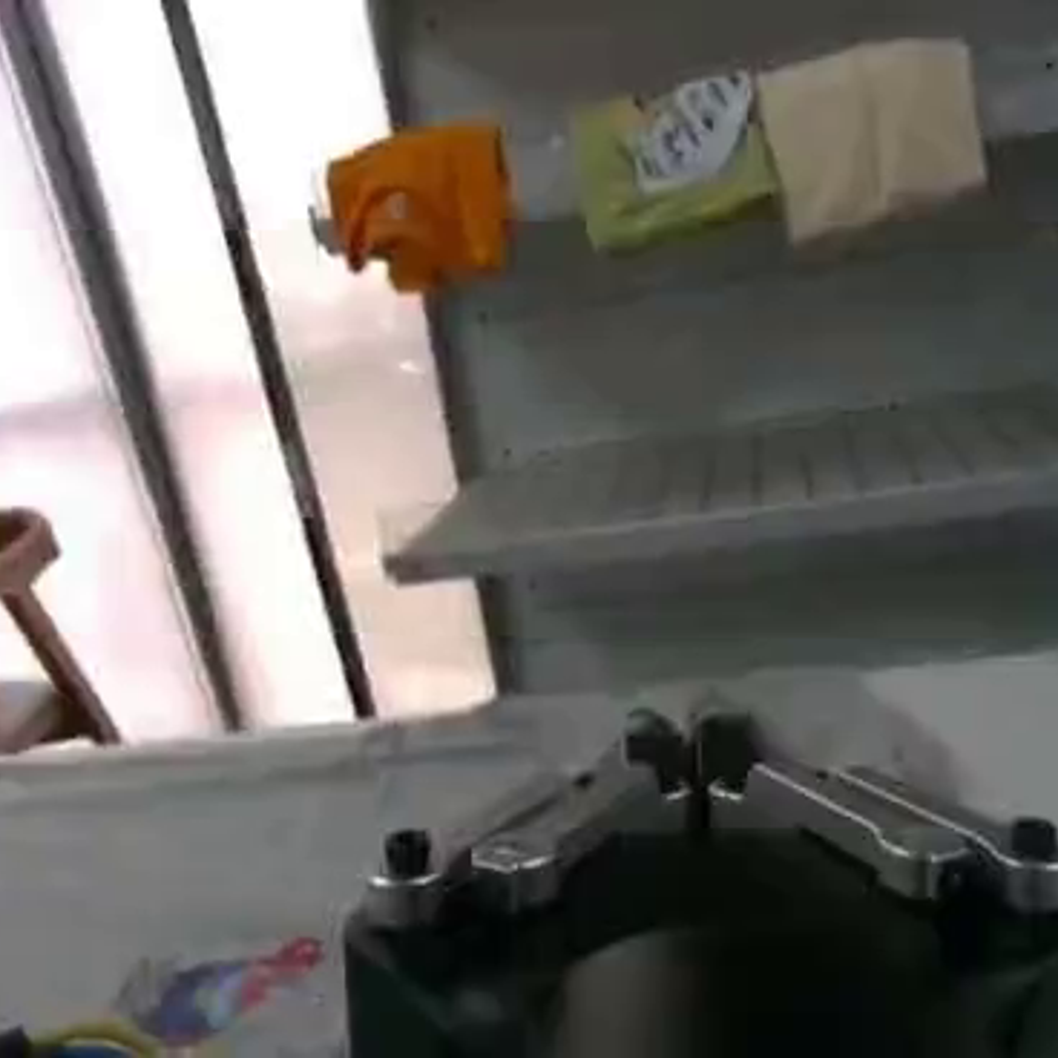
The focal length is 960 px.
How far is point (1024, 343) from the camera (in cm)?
127.5
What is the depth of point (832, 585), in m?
1.369
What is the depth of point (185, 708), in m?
1.935
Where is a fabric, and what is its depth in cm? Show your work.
Pixel: (421, 214)
Opposite edges: (335, 226), (508, 194)
Apparent size = √((508 - 335)² + (226 - 194)²) = 176 px
Physical size ≈ 18.4 cm
Distance = focal length · physical size / apparent size = 960 · 18.4 / 176 = 100.4 cm
